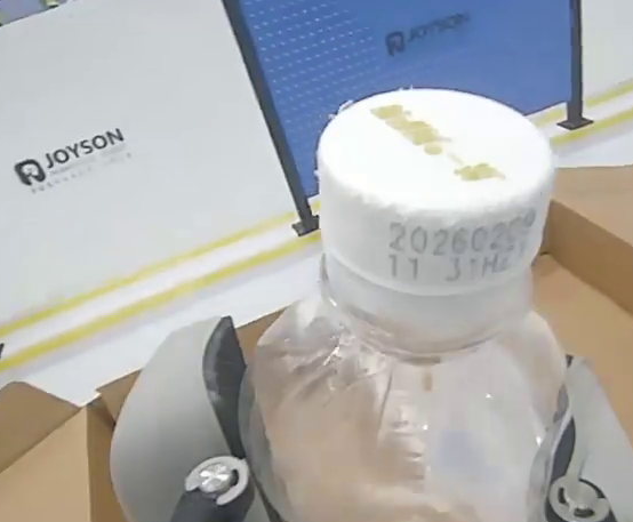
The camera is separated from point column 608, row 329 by 46.2 centimeters.
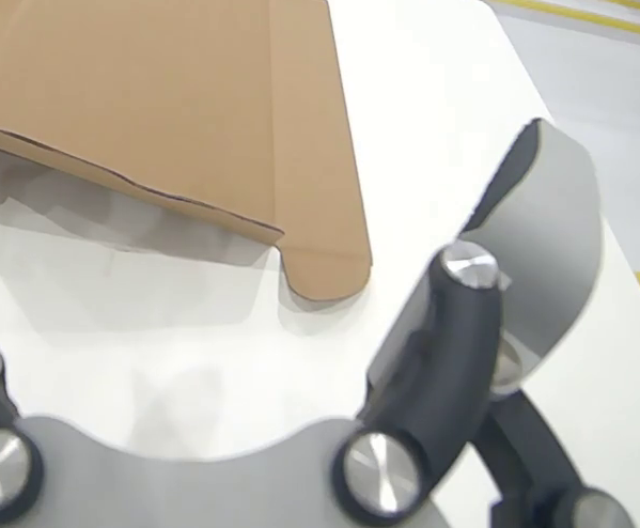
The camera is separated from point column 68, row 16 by 30.1 centimeters.
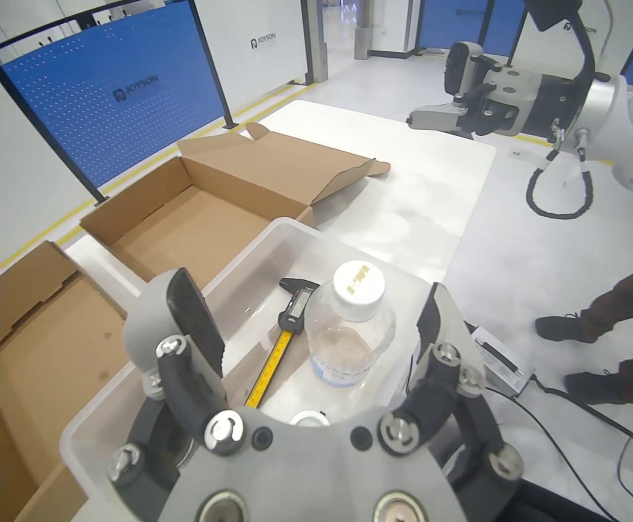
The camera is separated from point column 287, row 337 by 29.2 centimeters.
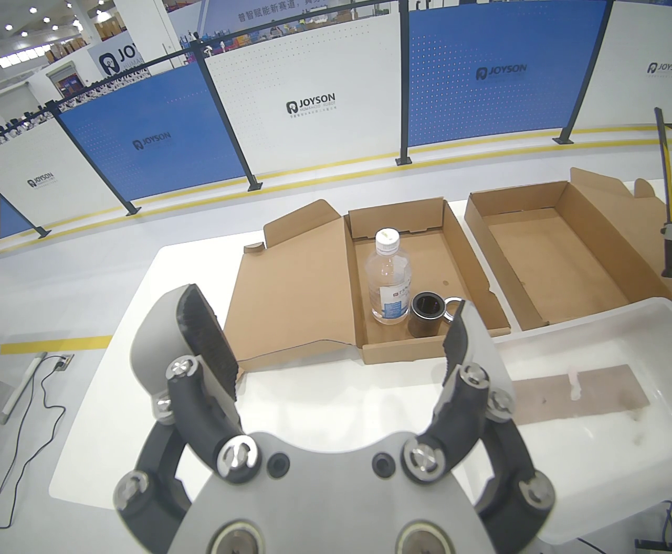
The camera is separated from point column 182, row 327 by 9.5 centimeters.
